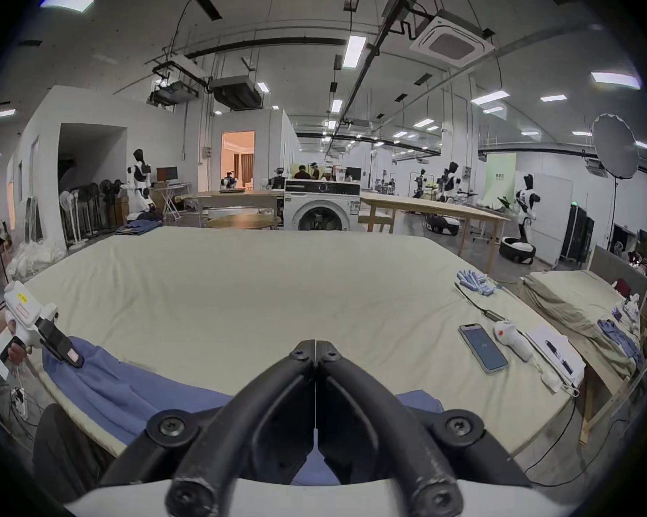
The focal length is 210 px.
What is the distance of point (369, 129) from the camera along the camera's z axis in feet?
22.482

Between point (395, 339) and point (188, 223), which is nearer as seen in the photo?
point (395, 339)

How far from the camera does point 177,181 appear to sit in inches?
189.04

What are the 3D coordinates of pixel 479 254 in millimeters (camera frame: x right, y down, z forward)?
(2564, -49, 2797)

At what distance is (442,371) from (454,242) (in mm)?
3814

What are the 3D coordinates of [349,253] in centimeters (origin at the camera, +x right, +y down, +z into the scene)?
(10.7, -2.2, 84.8)

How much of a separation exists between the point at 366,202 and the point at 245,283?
49.56 inches

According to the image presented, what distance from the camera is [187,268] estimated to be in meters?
0.585

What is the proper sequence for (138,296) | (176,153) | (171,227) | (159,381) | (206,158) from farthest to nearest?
(206,158) > (176,153) > (171,227) > (138,296) > (159,381)

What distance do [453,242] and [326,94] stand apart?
7.233 metres

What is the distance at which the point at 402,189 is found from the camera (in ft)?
22.690

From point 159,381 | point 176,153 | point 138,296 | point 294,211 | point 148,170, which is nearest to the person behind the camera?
point 159,381

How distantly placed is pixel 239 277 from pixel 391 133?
8.348 metres

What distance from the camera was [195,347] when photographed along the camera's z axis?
30.6cm

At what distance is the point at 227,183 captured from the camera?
325.9cm

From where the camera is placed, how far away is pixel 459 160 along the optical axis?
507.7cm

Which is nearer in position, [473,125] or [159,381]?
[159,381]

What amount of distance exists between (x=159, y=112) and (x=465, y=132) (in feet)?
29.369

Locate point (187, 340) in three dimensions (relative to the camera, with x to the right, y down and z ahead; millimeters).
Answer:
(-254, 157, 315)

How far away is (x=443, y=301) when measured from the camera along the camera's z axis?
518 millimetres

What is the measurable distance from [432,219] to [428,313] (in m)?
4.110

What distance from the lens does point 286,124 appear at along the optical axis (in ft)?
19.180

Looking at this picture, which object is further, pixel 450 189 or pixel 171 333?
pixel 450 189
